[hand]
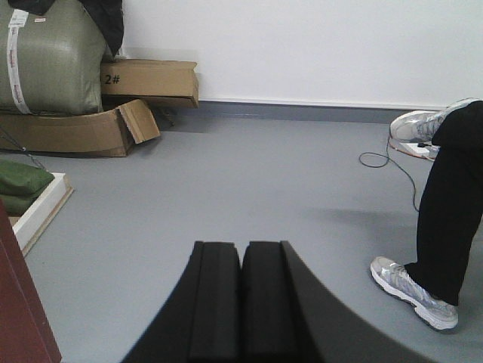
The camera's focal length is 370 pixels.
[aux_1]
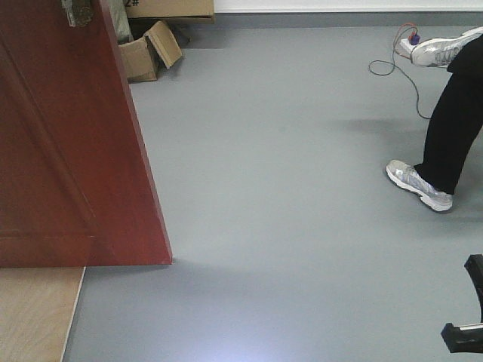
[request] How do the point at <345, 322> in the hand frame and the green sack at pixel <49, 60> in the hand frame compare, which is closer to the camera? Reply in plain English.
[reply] Of the green sack at pixel <49, 60> in the hand frame and the point at <345, 322> in the hand frame, the one nearer the lens is the point at <345, 322> in the hand frame.
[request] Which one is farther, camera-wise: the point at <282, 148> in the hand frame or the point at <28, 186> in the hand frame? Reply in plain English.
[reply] Seen from the camera, of the point at <282, 148> in the hand frame and the point at <28, 186> in the hand frame the further one is the point at <282, 148> in the hand frame.
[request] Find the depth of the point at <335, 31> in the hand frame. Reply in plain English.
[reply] Measured from the camera, the point at <335, 31> in the hand frame is 6.9 feet away.
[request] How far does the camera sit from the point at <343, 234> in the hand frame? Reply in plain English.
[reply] The distance between the lens and the point at <343, 234> in the hand frame is 4.9 feet.
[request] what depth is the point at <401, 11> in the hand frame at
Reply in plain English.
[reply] The estimated depth of the point at <401, 11> in the hand frame from the camera is 6.6 feet.
